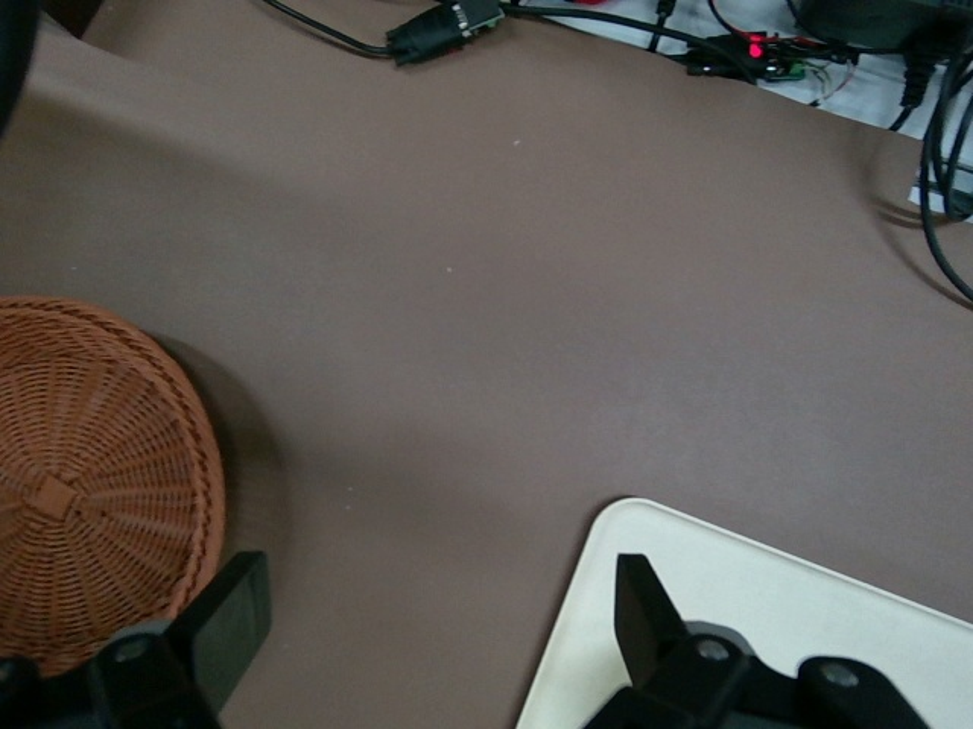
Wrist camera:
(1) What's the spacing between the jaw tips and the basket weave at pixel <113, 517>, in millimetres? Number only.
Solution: 388
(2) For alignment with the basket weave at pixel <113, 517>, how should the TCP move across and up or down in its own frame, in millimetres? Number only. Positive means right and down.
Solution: (-268, 100)
